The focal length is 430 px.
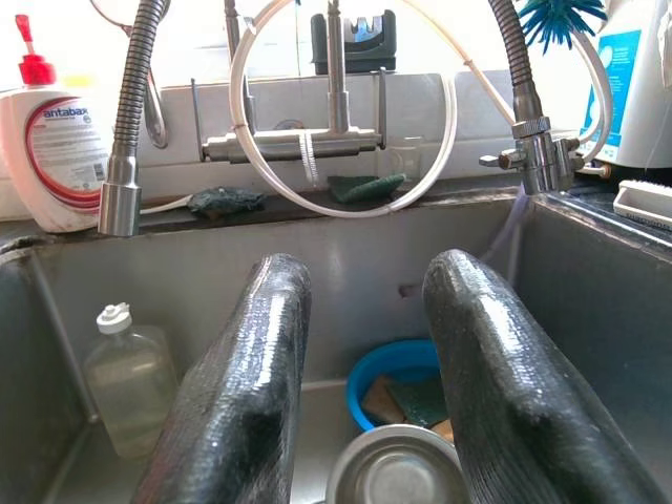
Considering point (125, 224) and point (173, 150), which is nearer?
point (125, 224)

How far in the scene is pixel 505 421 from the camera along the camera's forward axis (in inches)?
2.30

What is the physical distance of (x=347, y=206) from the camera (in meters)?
0.43

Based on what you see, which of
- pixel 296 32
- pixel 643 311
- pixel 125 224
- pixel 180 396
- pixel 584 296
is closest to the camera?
pixel 180 396

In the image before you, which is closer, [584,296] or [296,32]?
[584,296]

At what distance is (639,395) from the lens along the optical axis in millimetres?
317

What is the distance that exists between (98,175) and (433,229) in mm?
346

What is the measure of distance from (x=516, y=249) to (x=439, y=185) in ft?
0.36

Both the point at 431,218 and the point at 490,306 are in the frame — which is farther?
the point at 431,218

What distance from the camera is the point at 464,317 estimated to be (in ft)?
0.25

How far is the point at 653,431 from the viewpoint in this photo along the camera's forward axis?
0.31 meters

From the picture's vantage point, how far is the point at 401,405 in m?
0.44

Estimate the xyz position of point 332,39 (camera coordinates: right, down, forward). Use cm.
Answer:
(-0.7, -20.2, 39.2)

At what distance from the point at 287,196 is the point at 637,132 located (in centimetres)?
32.6

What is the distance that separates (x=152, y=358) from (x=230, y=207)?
0.538 feet

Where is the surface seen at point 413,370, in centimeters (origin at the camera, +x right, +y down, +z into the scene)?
(8.6, 13.7, 48.3)

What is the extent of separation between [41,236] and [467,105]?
465 millimetres

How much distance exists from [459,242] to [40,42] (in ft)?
1.50

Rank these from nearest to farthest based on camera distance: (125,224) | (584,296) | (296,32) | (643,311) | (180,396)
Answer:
(180,396) → (125,224) → (643,311) → (584,296) → (296,32)

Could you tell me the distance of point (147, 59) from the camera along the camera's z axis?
10.27 inches

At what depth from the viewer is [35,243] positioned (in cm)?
39.6

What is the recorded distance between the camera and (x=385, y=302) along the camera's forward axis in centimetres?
48.0

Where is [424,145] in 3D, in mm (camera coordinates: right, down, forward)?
(95, -119, 461)
